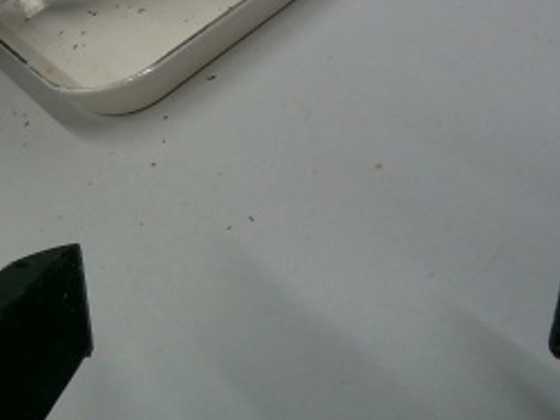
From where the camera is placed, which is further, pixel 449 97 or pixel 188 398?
pixel 449 97

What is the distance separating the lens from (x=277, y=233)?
0.15 m

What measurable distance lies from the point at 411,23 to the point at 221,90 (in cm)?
7.9

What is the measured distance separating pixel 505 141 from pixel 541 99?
0.073 feet

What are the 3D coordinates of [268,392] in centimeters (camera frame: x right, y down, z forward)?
(-0.3, 4.5, 11.9)

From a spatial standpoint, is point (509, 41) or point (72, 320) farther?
point (509, 41)

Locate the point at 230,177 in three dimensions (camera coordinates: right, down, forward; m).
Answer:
(-0.016, -0.011, 0.161)

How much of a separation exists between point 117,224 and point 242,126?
55mm

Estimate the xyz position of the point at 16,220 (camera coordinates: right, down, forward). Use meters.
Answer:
(-0.091, 0.003, 0.166)

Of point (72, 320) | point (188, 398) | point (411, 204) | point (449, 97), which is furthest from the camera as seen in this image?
point (449, 97)

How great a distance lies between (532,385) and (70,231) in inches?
5.54

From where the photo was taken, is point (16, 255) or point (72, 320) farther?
point (16, 255)

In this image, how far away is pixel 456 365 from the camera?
11.5 centimetres

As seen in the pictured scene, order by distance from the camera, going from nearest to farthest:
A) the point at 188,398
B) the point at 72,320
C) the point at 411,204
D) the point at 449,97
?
the point at 72,320, the point at 188,398, the point at 411,204, the point at 449,97

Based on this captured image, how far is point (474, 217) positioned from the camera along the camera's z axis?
138 mm

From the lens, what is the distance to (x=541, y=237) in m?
0.13

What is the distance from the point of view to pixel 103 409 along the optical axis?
0.12 meters

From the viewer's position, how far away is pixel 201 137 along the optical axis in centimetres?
17.5

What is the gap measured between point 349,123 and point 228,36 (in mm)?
64

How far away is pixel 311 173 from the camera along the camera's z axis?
0.16 metres

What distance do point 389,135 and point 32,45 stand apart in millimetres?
172

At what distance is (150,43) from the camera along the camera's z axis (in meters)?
0.21

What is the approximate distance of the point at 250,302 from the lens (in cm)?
13.4
